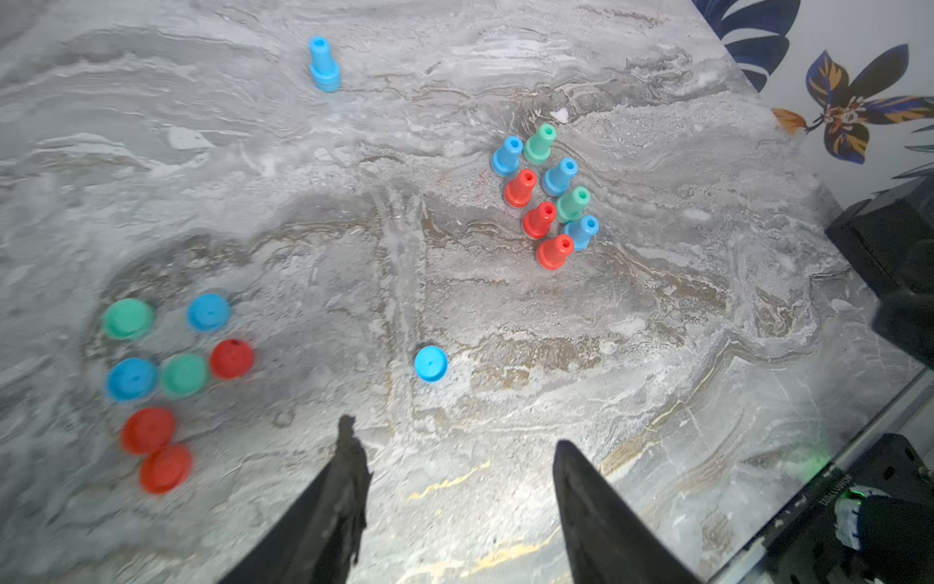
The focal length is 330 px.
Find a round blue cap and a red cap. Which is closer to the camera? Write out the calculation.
Round blue cap: at (429, 359), depth ~ 26.0 cm
Red cap: at (147, 432), depth ~ 21.2 cm
Comparison: 21.2 < 26.0
Closer to the camera: red cap
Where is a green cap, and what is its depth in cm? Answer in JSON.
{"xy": [128, 317], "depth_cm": 22.9}
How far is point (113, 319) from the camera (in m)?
0.227
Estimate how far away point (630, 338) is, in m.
0.298
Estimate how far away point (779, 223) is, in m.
0.365
